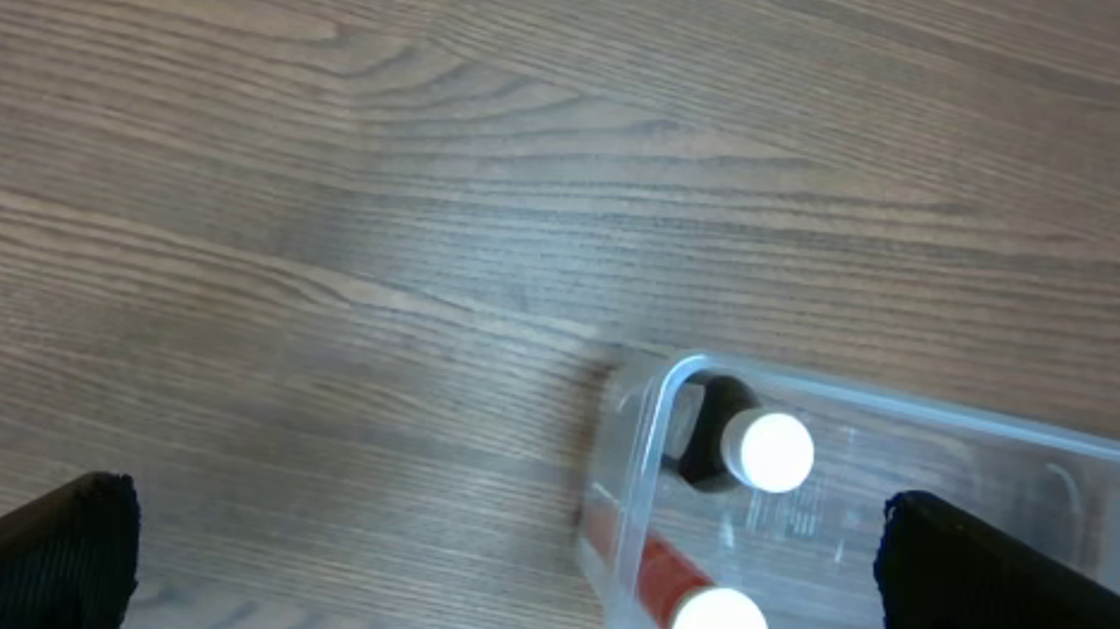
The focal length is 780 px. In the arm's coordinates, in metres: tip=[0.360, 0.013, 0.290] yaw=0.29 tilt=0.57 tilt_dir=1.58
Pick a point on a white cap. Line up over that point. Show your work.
White cap: pixel (767, 436)
Spot straight below the gripper: (395, 364)
Gap right in the image: about 0.135 m
Gap up in the image: about -0.020 m
Image right, in the arm's axes = (cos(yaw), sin(yaw)) = (cos(0.29), sin(0.29)) = (0.958, 0.286)
Image up, in the arm's axes = (-sin(yaw), cos(yaw)) = (-0.286, 0.958)
Move = gap right * image right + gap up * image up = 0.135 * (0.958, 0.286) + (-0.020) * (-0.286, 0.958) = (0.135, 0.019) m
New position = tip + move = (0.360, 0.013) + (0.135, 0.019) = (0.495, 0.032) m
Distance to move = sqrt(0.135^2 + 0.019^2) = 0.136 m
Already lined up (within 0.02 m)? 0.136 >= 0.02, so no
